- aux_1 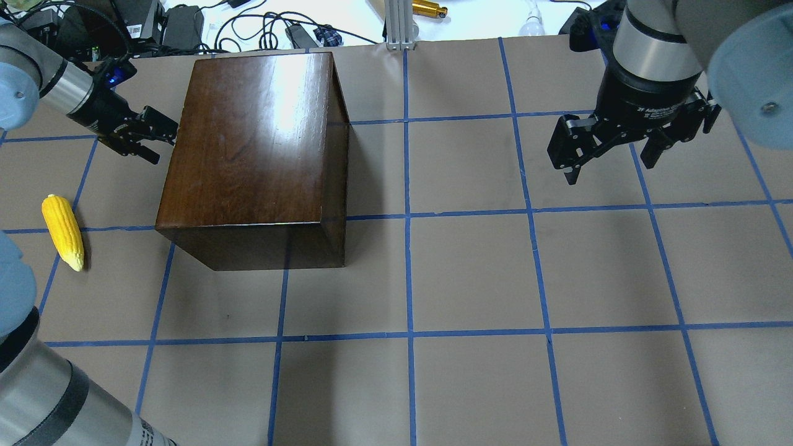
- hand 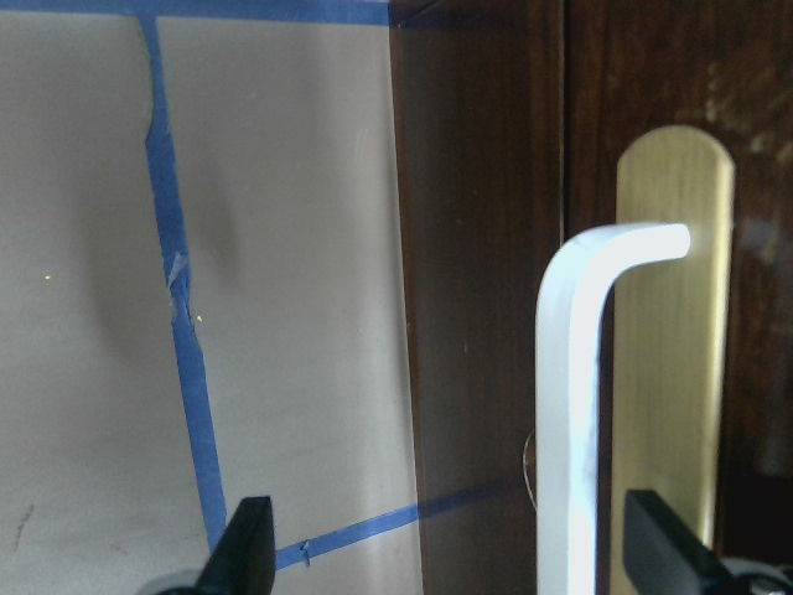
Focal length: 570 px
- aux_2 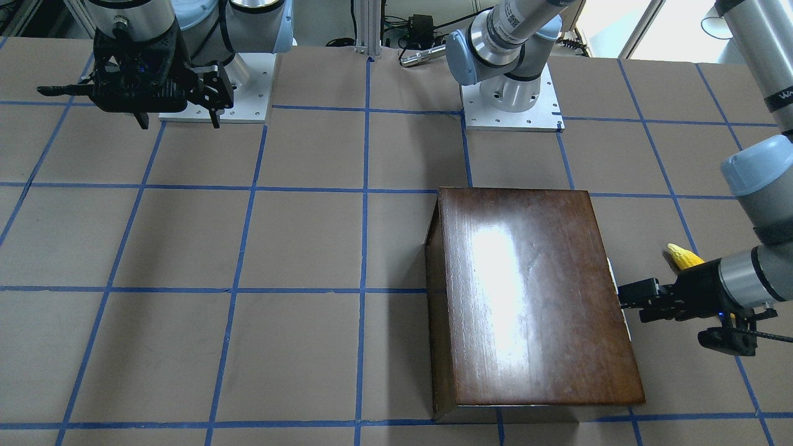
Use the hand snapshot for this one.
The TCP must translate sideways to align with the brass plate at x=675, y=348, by 5.0 cm right.
